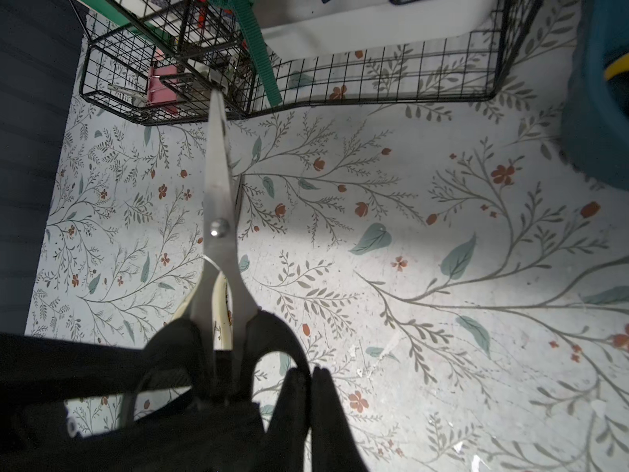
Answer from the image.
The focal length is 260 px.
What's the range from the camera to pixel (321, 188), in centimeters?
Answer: 23.2cm
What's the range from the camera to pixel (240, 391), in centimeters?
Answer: 9.5cm
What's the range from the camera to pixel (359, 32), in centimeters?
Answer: 19.3cm
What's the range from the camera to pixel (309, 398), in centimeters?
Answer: 8.1cm
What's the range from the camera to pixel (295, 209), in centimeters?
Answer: 24.1cm
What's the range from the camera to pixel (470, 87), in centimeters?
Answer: 18.8cm
